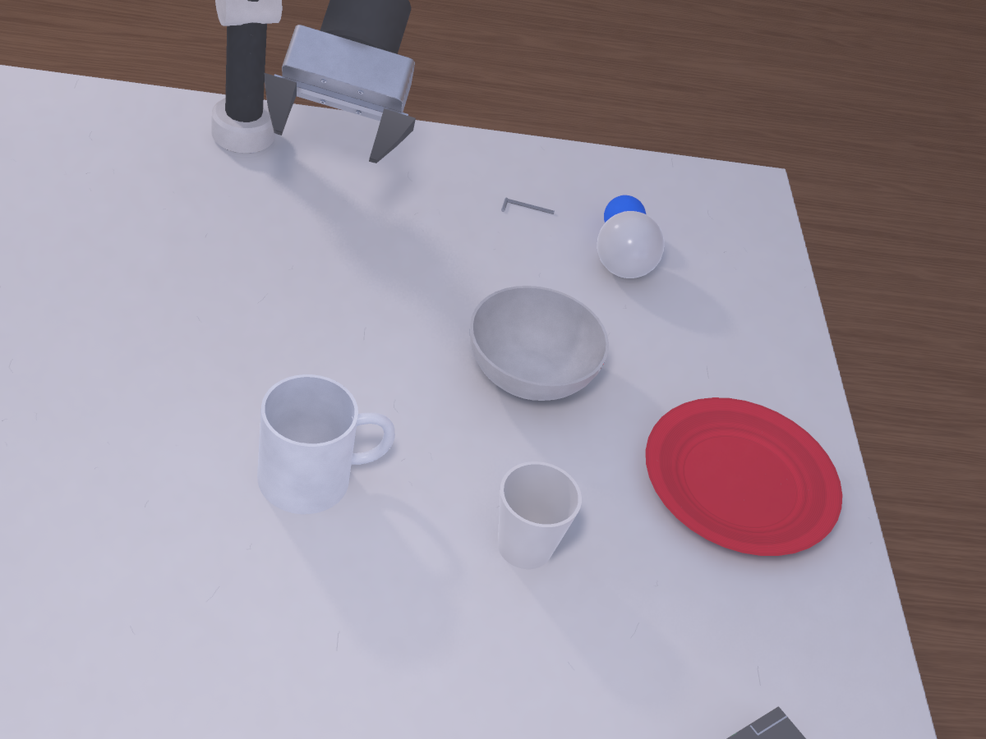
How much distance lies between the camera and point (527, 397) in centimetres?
123.3

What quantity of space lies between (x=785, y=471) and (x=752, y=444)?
0.042 m

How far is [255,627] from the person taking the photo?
1045 mm

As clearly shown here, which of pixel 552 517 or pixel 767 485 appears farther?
pixel 767 485

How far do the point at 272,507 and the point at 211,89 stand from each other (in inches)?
66.72

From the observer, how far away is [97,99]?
148.2 centimetres

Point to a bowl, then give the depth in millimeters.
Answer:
(537, 341), 1318 millimeters

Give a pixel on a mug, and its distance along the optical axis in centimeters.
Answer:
[311, 420], 115.9 centimeters

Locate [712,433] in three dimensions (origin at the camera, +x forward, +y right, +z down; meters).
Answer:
(1.270, 0.214, 0.063)

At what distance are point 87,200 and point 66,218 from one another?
0.112 feet

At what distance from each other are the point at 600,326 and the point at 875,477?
1.080m

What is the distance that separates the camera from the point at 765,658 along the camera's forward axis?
1106mm

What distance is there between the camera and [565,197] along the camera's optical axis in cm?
150.0

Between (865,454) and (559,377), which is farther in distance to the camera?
(865,454)

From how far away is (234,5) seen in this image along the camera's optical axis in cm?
132.5

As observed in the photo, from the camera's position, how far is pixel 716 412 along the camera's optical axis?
1.282 m

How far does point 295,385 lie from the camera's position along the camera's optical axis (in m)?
1.121

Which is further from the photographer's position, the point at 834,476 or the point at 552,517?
the point at 834,476

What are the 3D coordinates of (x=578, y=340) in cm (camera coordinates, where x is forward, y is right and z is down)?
(130.5, 8.6, -2.9)
